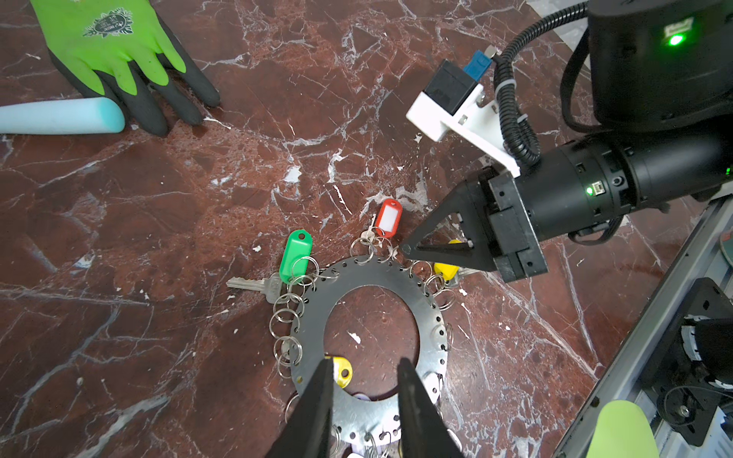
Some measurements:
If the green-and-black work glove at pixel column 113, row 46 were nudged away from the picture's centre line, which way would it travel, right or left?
left

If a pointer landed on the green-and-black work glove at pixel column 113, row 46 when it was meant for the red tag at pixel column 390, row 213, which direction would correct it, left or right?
right

